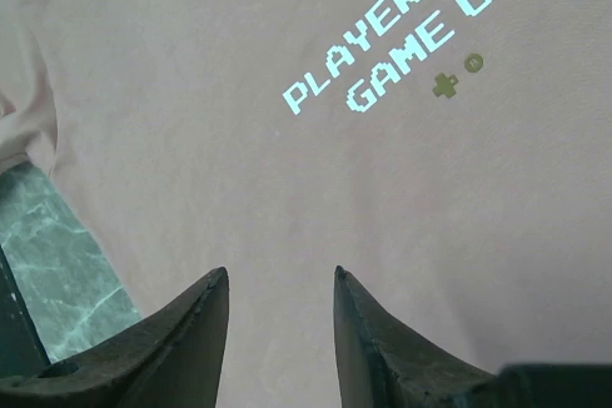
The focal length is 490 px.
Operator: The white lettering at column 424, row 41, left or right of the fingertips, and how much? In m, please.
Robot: 0.059 to the right
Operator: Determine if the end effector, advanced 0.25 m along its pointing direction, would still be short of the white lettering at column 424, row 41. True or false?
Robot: False
